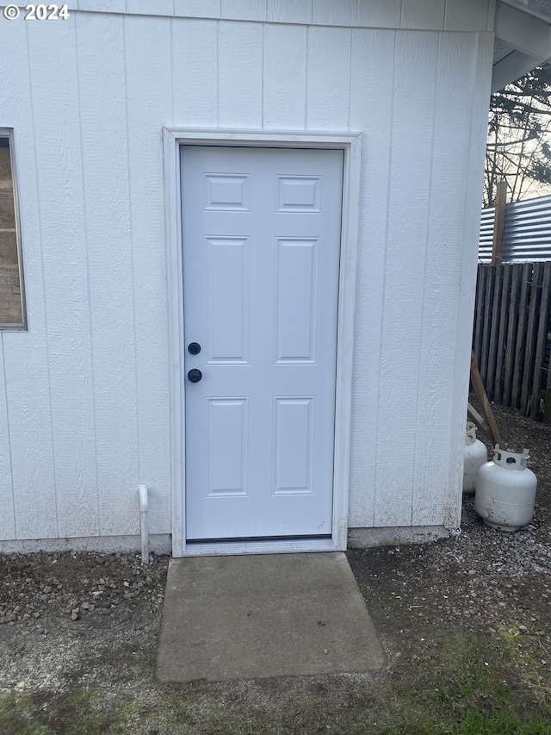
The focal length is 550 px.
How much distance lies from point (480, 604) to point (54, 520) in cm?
242

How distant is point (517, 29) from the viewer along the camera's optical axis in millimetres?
3080

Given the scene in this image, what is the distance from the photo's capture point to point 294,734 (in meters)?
2.10

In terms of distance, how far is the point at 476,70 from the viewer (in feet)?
10.0

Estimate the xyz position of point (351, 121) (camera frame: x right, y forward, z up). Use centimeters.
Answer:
(42, 304, 136)

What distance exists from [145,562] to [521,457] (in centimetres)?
246

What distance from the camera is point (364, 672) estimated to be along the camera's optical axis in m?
2.42

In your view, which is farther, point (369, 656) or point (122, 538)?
point (122, 538)

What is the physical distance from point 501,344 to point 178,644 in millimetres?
5731

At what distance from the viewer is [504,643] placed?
2.60m

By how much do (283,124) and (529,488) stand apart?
2.68 metres

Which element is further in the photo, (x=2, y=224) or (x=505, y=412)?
(x=505, y=412)

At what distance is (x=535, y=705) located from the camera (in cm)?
225

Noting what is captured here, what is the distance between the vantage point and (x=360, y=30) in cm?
297

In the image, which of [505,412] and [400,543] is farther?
[505,412]

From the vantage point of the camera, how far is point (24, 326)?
9.99ft

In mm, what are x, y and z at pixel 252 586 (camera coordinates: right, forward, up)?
(-124, 3004, -1192)

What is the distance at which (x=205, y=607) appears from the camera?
2.84 m

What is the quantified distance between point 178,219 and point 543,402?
492 centimetres

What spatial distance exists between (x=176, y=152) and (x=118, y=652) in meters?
2.51

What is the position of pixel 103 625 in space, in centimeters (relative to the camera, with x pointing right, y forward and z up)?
(-85, 272, -127)

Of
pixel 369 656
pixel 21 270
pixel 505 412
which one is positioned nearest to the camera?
pixel 369 656

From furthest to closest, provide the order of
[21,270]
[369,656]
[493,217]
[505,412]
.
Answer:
[493,217]
[505,412]
[21,270]
[369,656]
